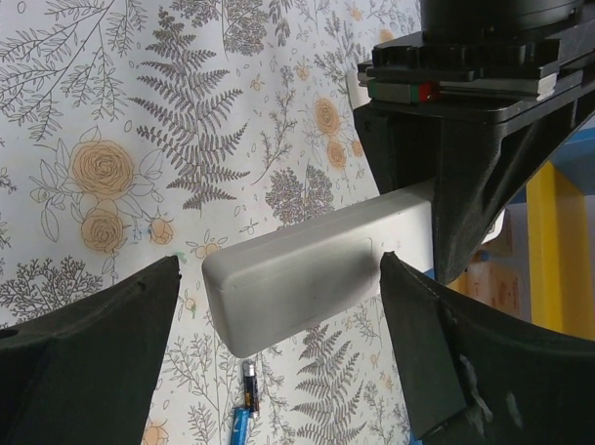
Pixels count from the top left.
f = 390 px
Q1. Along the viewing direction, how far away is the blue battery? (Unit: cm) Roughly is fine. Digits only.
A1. 29

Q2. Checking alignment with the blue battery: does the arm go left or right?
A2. left

